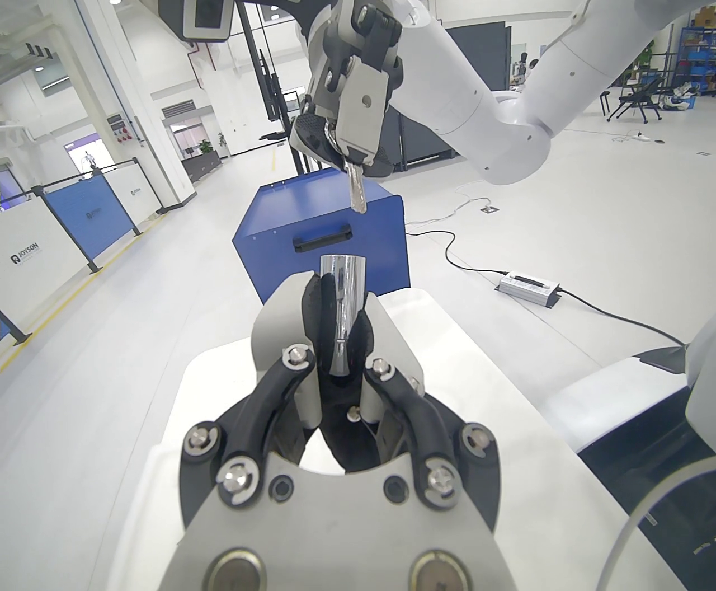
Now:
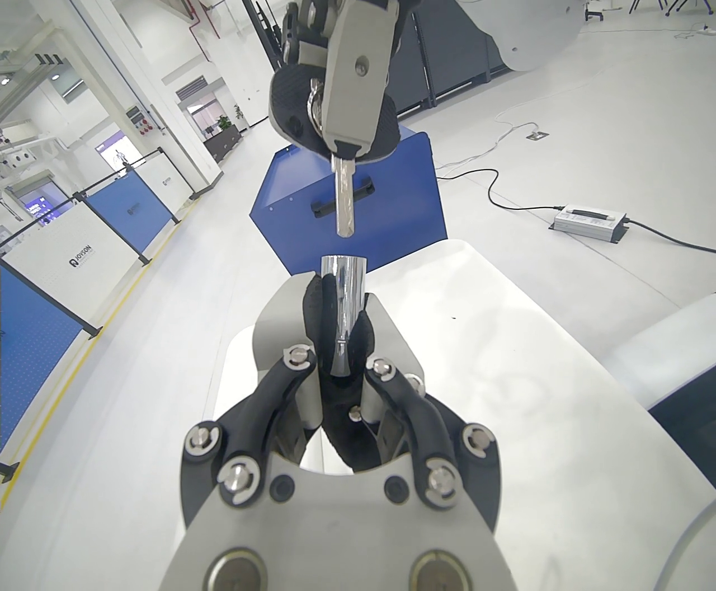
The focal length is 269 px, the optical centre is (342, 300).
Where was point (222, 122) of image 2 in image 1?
[204, 146]
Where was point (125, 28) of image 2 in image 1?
[123, 40]
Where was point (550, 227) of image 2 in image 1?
[496, 288]
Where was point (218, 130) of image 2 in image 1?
[198, 152]
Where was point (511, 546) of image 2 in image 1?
hidden
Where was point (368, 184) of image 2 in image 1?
[347, 231]
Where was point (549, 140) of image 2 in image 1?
[499, 215]
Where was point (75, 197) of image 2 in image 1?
[33, 191]
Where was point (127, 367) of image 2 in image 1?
[52, 383]
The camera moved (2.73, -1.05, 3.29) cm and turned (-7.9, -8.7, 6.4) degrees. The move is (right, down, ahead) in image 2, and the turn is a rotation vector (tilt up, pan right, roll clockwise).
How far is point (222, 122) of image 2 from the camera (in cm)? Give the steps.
Match in image 1: (204, 146)
Lens distortion: small
Without the rotation = (204, 146) rotated by (7.9, 8.7, -6.4) degrees = (225, 121)
Disparity in x = 225 - 222 = 3 px, too small to triangulate
Estimated depth ≈ 613.5 cm
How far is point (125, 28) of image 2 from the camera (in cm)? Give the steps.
Match in image 1: (123, 40)
Lens distortion: too large to triangulate
Estimated depth ≈ 384.0 cm
